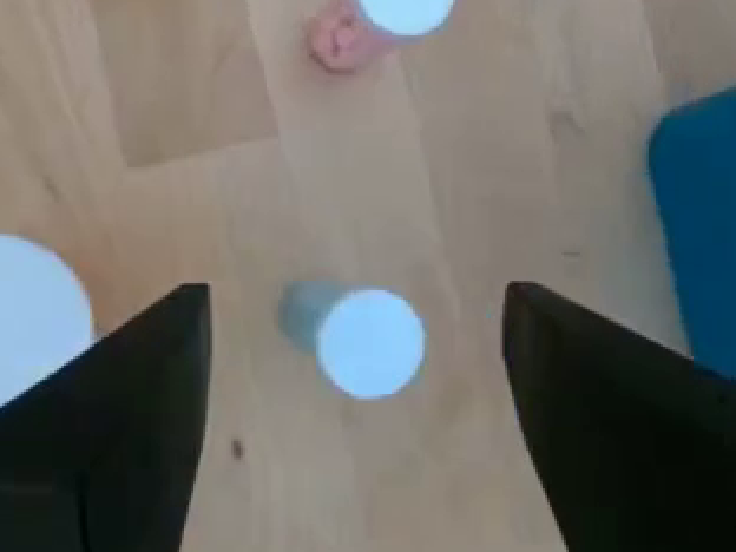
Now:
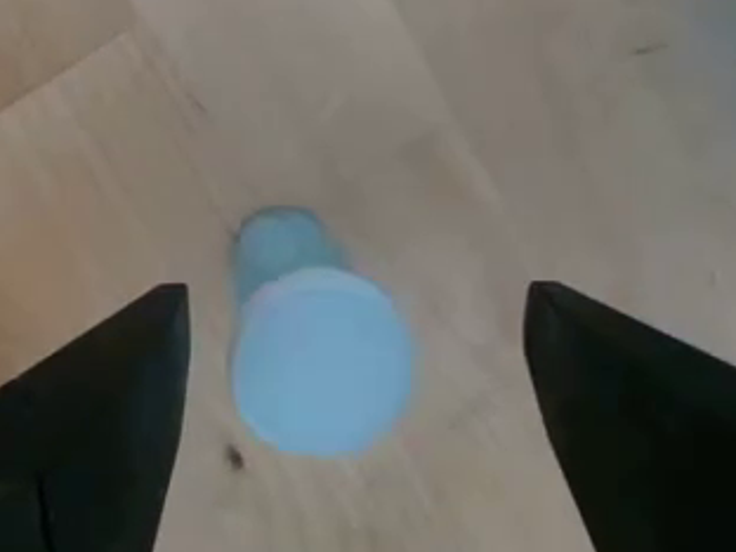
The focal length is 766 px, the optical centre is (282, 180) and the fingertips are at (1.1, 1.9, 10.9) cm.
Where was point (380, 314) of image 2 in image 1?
[408, 328]
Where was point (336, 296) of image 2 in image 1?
[385, 305]
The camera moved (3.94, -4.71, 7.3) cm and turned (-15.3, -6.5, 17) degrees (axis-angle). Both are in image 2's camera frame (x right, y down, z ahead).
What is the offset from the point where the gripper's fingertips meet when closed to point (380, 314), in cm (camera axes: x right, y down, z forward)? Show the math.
Same point in image 1: (408, 328)
Lens distortion: small
Without the rotation = (408, 328) rotated by (15.3, 6.5, -17) degrees = (505, 68)
Shift in y = 68 - 314 = -246 px
Pixels from centre = 68 - 180 = -112 px
Depth = (focal length · move down - pixels from centre · move ahead) / shift = (766 · (-4.71) - (-112) · 7.3) / (-246) = (-3607.86 - (-817.6)) / (-246) = -2790.26 / (-246) = 11.3 cm
Right of the camera = (x - centre x) · depth / focal length = (380 - 282) · 11.3 / 766 = 1.4 cm
Down from the camera = (y - centre y) · depth / focal length = (314 - 180) · 11.3 / 766 = 2.0 cm
Offset = (right, down, depth) - fingertips = (1.4, 2.0, 11.3) - (1.1, 1.9, 10.9) = (0.3, 0.1, 0.4) cm
Between the fingers? yes
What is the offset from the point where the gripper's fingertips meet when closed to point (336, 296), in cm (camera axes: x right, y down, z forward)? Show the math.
Same point in image 1: (385, 305)
Lens distortion: small
Without the rotation = (385, 305) rotated by (15.3, 6.5, -17) degrees = (477, 53)
Shift in y = 53 - 296 = -243 px
Pixels from centre = 53 - 180 = -127 px
Depth = (focal length · move down - pixels from centre · move ahead) / shift = (766 · (-4.71) - (-127) · 7.3) / (-243) = (-3607.86 - (-927.1)) / (-243) = -2680.76 / (-243) = 11.0 cm
Right of the camera = (x - centre x) · depth / focal length = (336 - 282) · 11.0 / 766 = 0.8 cm
Down from the camera = (y - centre y) · depth / focal length = (296 - 180) · 11.0 / 766 = 1.7 cm
Offset = (right, down, depth) - fingertips = (0.8, 1.7, 11.0) - (1.1, 1.9, 10.9) = (-0.3, -0.2, 0.1) cm
Between the fingers? yes
